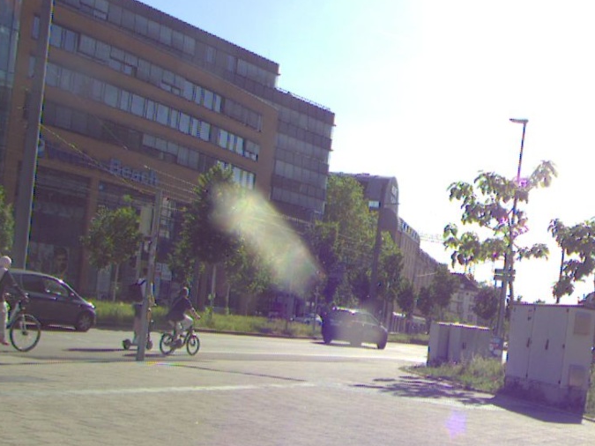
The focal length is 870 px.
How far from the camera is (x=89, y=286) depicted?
8201cm

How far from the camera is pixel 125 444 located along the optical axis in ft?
26.4

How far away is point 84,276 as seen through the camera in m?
81.5

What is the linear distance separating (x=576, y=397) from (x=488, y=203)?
9429 mm

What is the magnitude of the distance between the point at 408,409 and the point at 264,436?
14.9ft

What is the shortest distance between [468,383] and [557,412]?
16.2 feet

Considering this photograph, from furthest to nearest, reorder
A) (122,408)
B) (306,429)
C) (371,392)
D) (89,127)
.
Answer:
1. (89,127)
2. (371,392)
3. (122,408)
4. (306,429)

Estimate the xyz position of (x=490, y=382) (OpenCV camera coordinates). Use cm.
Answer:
(473, 374, 2078)

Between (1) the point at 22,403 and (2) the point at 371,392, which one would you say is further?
(2) the point at 371,392

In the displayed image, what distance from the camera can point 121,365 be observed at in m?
17.6

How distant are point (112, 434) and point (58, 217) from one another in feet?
242

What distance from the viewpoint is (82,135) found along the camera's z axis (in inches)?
3194

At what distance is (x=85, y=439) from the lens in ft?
27.0

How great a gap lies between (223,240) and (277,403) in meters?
24.4

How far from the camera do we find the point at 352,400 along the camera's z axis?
548 inches

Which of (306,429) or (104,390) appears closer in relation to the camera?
(306,429)

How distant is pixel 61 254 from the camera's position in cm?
8020

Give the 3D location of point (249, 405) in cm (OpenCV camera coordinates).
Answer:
(-66, 241, 1210)

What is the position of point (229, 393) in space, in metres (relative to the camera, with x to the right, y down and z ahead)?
(-1.00, 2.49, 13.40)

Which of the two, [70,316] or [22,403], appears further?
[70,316]

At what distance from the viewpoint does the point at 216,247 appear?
37197mm

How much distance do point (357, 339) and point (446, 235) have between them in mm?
17450

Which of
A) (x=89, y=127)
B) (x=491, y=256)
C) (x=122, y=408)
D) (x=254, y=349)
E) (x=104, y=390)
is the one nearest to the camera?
(x=122, y=408)
